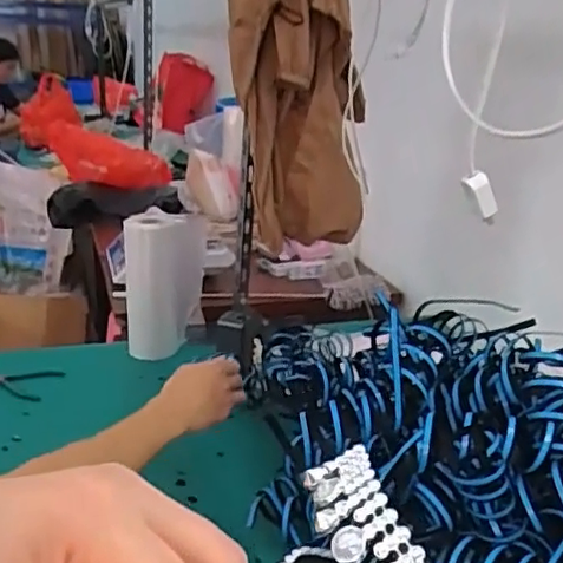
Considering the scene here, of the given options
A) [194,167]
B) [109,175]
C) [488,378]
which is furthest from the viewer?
[109,175]

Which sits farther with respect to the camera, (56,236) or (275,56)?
(56,236)

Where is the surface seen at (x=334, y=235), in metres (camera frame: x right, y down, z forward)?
(0.092, -0.079, 1.236)

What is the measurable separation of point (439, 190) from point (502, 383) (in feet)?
2.65

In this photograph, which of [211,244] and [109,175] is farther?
[109,175]

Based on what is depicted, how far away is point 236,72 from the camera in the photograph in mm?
1121

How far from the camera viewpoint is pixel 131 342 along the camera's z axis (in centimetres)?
141.5

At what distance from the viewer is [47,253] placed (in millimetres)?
2829

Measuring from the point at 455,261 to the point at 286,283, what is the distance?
17.61 inches

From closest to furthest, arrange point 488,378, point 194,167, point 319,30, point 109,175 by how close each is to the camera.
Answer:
point 488,378 → point 319,30 → point 194,167 → point 109,175

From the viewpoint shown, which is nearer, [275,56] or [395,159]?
[275,56]

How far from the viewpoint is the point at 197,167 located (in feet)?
7.19

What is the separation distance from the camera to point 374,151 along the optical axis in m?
1.58

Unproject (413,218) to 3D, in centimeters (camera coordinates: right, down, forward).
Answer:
(30.5, -14.3, 165.5)

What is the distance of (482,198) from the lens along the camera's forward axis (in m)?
0.75

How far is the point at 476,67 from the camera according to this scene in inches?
32.98

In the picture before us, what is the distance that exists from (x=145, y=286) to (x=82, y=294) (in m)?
1.31

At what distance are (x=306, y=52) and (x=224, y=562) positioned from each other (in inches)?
39.36

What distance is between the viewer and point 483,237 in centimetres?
160.4

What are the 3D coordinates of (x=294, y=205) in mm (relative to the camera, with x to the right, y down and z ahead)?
(23, -132, 1265)

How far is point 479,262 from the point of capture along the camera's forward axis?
163.7cm

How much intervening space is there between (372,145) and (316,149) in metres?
0.43

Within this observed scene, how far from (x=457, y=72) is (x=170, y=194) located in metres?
1.67
